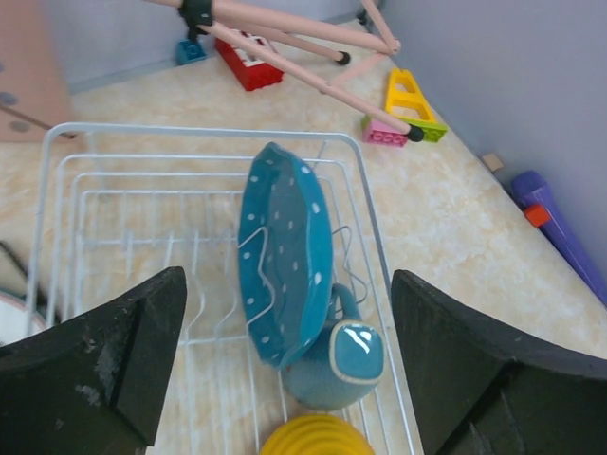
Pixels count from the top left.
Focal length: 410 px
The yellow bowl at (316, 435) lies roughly 27.5 centimeters from the fingertips.
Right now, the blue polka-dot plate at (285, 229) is 21.0 centimeters from the gripper tips.
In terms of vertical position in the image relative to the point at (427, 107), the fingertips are further down.
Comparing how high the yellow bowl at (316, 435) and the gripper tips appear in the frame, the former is lower.
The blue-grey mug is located 20.7 centimeters from the end effector's fingertips.
